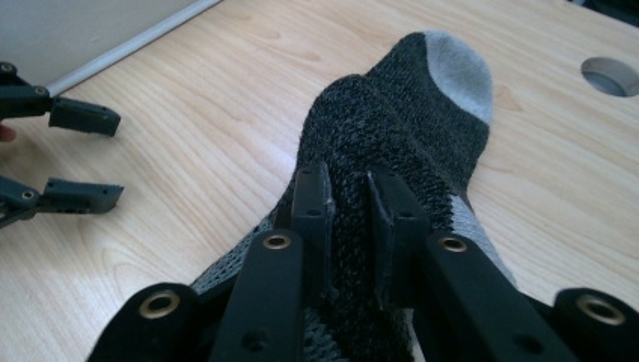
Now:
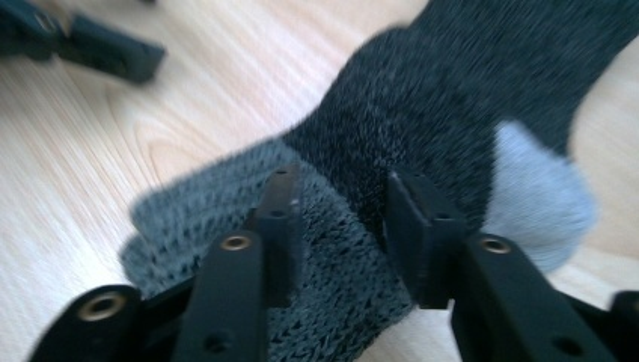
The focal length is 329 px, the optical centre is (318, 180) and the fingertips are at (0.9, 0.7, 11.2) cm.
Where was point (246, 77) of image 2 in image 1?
[189, 199]
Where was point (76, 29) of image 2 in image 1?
[49, 190]
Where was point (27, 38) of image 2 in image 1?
[18, 208]
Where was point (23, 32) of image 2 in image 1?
[14, 207]
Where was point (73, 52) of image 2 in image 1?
[50, 207]
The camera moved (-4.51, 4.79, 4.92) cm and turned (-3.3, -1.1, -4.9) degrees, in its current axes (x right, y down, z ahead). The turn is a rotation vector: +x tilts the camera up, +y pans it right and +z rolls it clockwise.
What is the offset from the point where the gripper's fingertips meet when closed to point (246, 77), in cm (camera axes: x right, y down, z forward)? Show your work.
Match in image 1: (189, 199)
Lens distortion: small
Corrected for the turn = (189, 199) rotated by (3.3, 1.1, 4.9) degrees = (196, 169)
Parallax in y = 169 - 77 = 92 px
Pixels from centre = 169 - 180 = -11 px
Depth = (focal length * move down - pixels from centre * move ahead) / parallax = (329 * 4.79 - (-11) * 4.92) / 92 = (1575.91 - (-54.12)) / 92 = 1630.03 / 92 = 17.7 cm
Right of the camera = (x - centre x) * depth / focal length = (246 - 318) * 17.7 / 329 = -3.9 cm
Down from the camera = (y - centre y) * depth / focal length = (77 - 180) * 17.7 / 329 = -5.5 cm
Offset = (right, down, depth) - fingertips = (-3.9, -5.5, 17.7) - (0.9, 0.7, 11.2) = (-4.8, -6.2, 6.5) cm
Between the fingers? no
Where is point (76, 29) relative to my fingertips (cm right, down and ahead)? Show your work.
Match in image 1: (49, 190)
Lens distortion: small
Corrected for the turn = (49, 190) rotated by (3.3, 1.1, 4.9) degrees = (60, 149)
Parallax in y = 149 - 29 = 120 px
Pixels from centre = 149 - 180 = -31 px
Depth = (focal length * move down - pixels from centre * move ahead) / parallax = (329 * 4.79 - (-31) * 4.92) / 120 = (1575.91 - (-152.52)) / 120 = 1728.43 / 120 = 14.4 cm
Right of the camera ≈ -10.8 cm
Down from the camera ≈ -6.7 cm
Offset = (right, down, depth) - fingertips = (-10.8, -6.7, 14.4) - (0.9, 0.7, 11.2) = (-11.7, -7.4, 3.2) cm
Between the fingers? no
